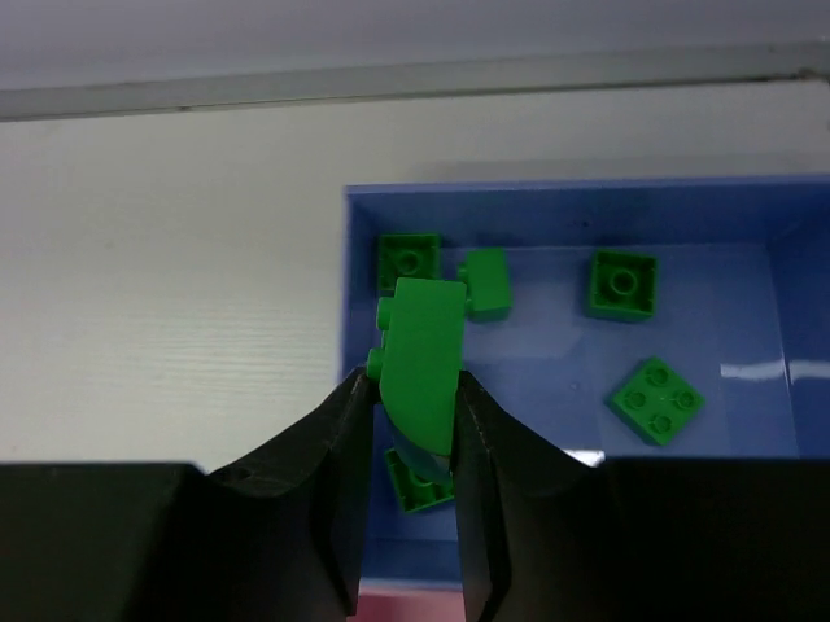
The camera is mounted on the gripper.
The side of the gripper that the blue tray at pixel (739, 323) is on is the right.
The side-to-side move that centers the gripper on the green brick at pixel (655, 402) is 119 mm right.
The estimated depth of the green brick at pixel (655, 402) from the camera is 248 mm.
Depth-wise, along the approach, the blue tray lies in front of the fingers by 91 mm.
